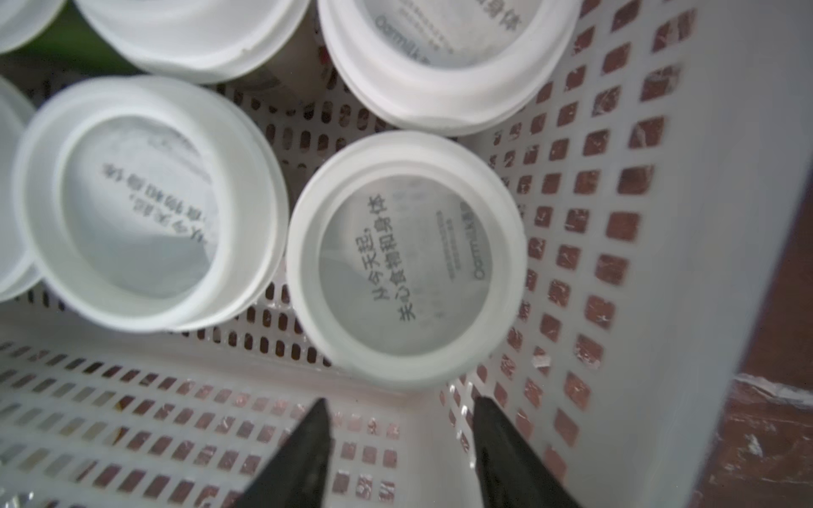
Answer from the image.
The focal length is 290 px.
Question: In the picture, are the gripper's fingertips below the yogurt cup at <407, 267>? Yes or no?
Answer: Yes.

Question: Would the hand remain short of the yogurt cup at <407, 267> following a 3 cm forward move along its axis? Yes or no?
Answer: No.

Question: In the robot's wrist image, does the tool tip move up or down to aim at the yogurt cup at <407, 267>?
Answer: Up.

